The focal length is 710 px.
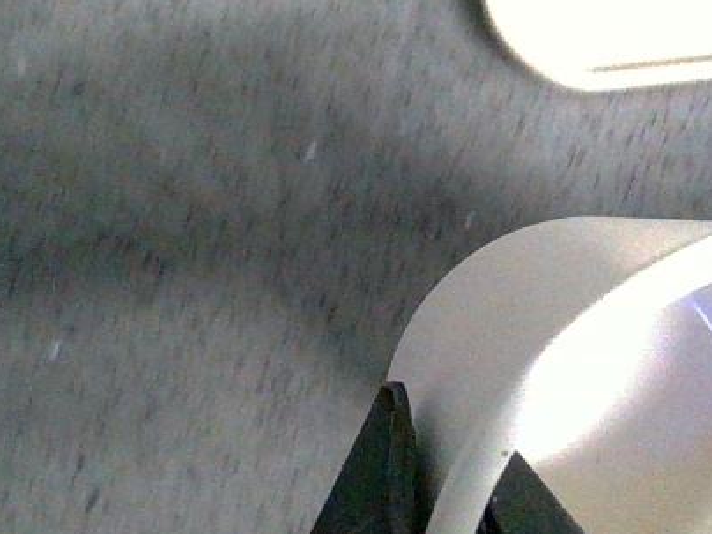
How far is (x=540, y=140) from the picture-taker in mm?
212

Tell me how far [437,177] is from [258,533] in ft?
0.37

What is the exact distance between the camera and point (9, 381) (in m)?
0.20

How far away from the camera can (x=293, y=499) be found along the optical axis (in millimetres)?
196

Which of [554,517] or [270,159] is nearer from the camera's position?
[554,517]

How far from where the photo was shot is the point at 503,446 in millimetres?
71

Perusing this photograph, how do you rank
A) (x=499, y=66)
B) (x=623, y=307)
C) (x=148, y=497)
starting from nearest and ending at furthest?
(x=623, y=307)
(x=148, y=497)
(x=499, y=66)

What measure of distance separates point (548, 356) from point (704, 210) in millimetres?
167

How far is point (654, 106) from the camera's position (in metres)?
0.21

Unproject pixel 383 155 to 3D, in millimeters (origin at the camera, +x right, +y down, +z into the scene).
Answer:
(8, -33, 208)

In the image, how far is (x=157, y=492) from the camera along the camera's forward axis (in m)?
0.19

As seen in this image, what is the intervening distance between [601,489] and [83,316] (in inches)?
5.65

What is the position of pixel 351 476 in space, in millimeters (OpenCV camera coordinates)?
(0, 24, 80)

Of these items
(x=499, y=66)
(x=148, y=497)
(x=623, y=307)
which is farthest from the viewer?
(x=499, y=66)

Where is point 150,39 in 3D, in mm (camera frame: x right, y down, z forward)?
(-62, -68, 210)

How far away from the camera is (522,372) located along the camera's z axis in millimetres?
70

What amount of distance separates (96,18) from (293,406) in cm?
13.0

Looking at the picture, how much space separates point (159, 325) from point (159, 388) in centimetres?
1.8

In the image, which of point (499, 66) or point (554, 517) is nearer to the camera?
point (554, 517)

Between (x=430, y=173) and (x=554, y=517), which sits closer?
(x=554, y=517)

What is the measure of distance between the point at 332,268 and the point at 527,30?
3.67 inches

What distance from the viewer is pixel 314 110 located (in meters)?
0.21

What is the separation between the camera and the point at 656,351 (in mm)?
162
